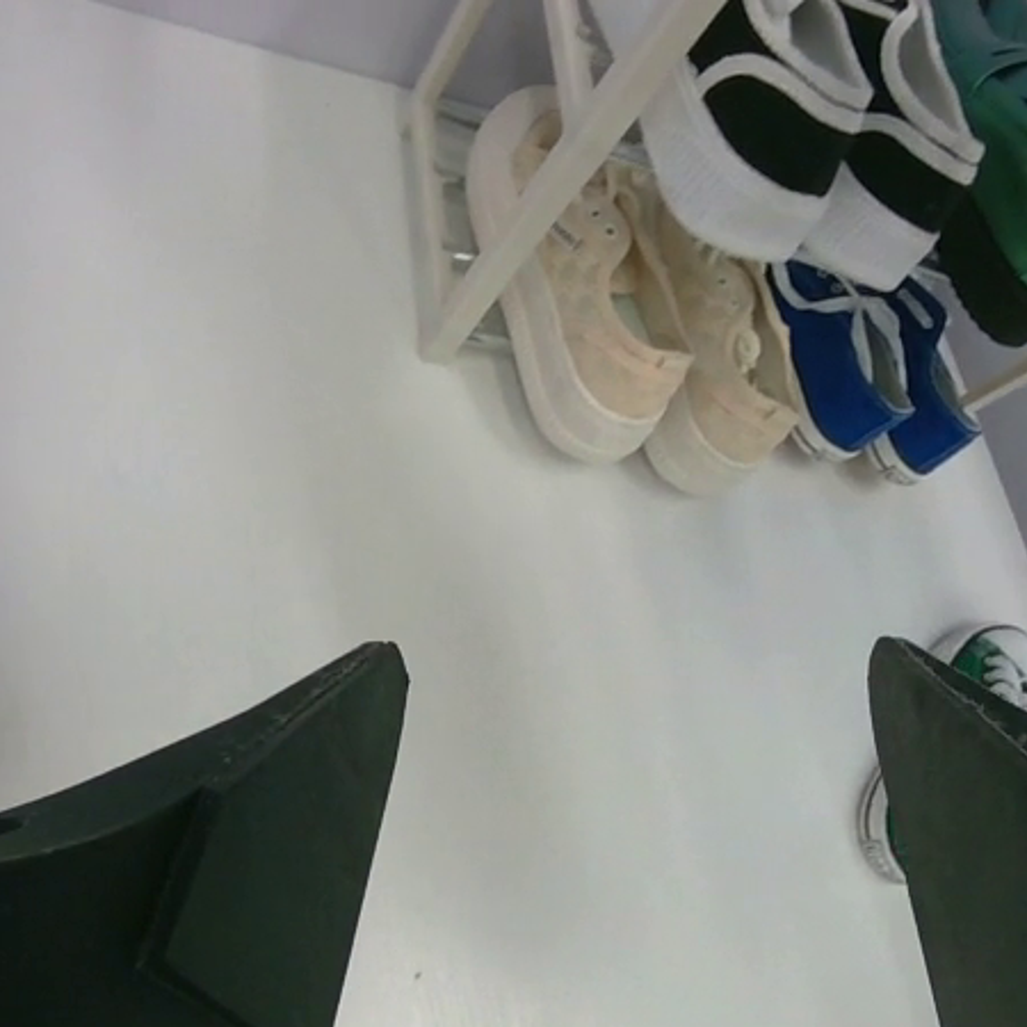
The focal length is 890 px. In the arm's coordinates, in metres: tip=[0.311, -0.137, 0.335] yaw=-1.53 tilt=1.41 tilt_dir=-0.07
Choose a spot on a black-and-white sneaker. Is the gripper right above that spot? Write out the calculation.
Black-and-white sneaker: at (907, 172)
Going straight down, the gripper lands at: (241, 887)
Error right in the image ≈ 0.175 m
Error up in the image ≈ 0.290 m
Image right, in the arm's axes = (cos(yaw), sin(yaw)) = (cos(-1.53), sin(-1.53)) = (0.041, -0.999)
Image up, in the arm's axes = (-sin(yaw), cos(yaw)) = (0.999, 0.041)
Move = error right × image right + error up × image up = 0.175 × (0.041, -0.999) + 0.290 × (0.999, 0.041) = (0.297, -0.163) m
Target = tip + move = (0.311, -0.137) + (0.297, -0.163) = (0.608, -0.300) m
Length of the move = √(0.297² + (-0.163)²) = 0.339 m
Lined up (within 0.02 m)? 0.339 ≥ 0.02, so no
